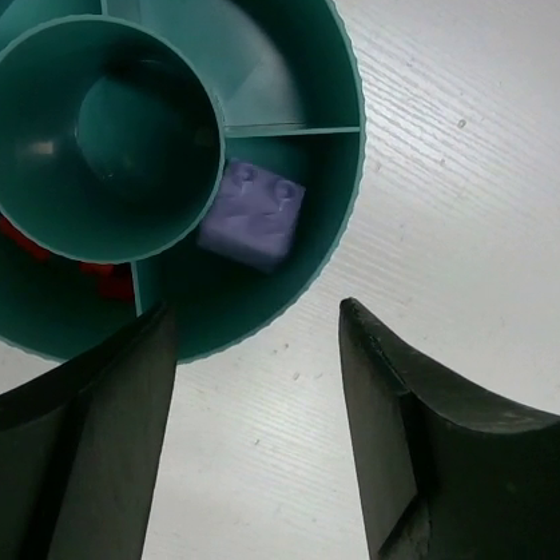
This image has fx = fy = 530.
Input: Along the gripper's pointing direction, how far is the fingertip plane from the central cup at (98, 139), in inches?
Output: 3.7 in along the approach axis.
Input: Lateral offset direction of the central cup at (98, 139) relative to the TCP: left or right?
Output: The central cup at (98, 139)? left.
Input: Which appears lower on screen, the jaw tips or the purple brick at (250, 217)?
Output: In the frame, the jaw tips appear lower than the purple brick at (250, 217).
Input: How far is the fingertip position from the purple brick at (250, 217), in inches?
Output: approx 2.2 in
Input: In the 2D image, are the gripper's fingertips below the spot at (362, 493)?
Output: No.
